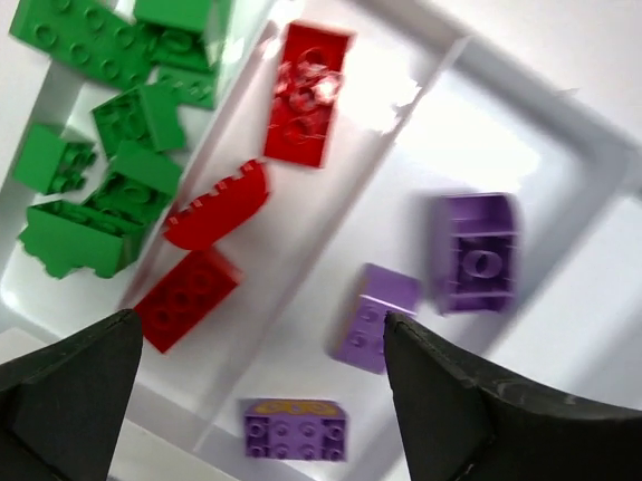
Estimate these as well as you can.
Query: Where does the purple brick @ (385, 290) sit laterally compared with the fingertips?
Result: Looks like 7 cm to the right.
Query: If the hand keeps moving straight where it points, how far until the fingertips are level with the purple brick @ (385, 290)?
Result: About 6 cm, forward only.
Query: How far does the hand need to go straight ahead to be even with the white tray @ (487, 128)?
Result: About 12 cm, forward only.
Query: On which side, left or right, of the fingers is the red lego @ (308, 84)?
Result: My answer: right.
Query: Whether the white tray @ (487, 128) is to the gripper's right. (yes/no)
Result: yes
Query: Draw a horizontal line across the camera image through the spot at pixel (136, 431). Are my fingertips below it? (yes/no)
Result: No.
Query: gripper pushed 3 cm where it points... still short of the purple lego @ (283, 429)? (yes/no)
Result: no
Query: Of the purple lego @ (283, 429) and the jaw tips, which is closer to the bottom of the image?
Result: The purple lego @ (283, 429) is nearer the bottom of the image than the jaw tips.
